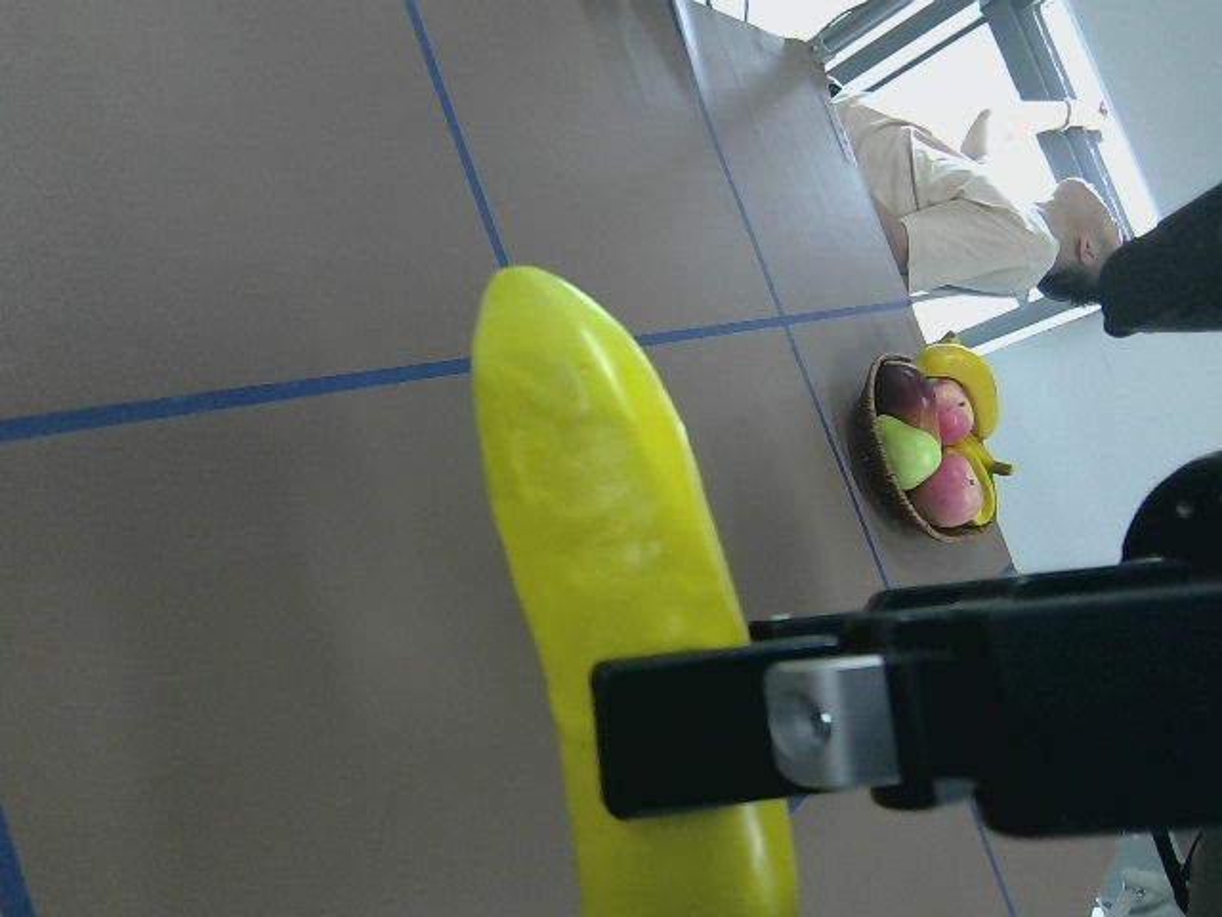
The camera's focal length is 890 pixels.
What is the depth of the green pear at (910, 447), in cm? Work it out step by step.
True size ≈ 7.1 cm
Edge pixels: (896, 419), (926, 477)
Size in the image = √((926 − 896)² + (477 − 419)²) = 65 px
Distance from the camera = focal length × true size ÷ size in the image = 890 × 7.1 ÷ 65 = 97.2 cm
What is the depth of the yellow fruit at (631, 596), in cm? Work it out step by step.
True size ≈ 3.6 cm
Edge pixels: (527, 620), (728, 574)
Size in the image = √((728 − 527)² + (620 − 574)²) = 206 px
Distance from the camera = focal length × true size ÷ size in the image = 890 × 3.6 ÷ 206 = 15.6 cm
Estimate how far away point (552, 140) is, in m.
0.745
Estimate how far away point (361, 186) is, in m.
0.576
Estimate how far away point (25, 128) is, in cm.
42.9
